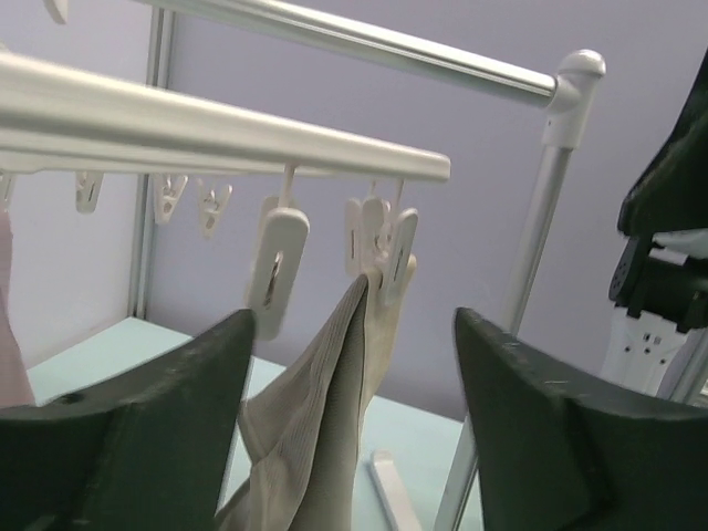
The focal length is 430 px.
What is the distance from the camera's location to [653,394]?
44.3 centimetres

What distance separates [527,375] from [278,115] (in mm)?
737

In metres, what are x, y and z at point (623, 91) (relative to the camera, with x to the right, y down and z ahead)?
(0.401, -0.258, 0.647)

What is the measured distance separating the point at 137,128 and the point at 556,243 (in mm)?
732

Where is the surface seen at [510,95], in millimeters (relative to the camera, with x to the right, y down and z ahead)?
(103, -113, 292)

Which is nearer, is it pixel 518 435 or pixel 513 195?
pixel 518 435

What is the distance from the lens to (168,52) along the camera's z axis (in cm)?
74.8

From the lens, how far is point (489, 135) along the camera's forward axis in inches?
27.30

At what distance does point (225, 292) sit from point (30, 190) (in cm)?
36.0

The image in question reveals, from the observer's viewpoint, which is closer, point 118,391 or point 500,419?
point 118,391

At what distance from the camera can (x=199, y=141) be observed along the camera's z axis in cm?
10.7

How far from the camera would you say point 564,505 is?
7.3cm

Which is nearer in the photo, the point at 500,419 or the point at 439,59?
the point at 500,419

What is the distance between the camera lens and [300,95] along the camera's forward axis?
73.4 cm

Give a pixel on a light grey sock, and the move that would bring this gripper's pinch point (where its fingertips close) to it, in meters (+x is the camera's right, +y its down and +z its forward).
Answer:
(332,409), offset (-0.009, 0.047, 0.039)

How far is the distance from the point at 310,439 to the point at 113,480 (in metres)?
0.13

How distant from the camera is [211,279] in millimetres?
853

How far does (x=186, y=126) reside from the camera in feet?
0.34
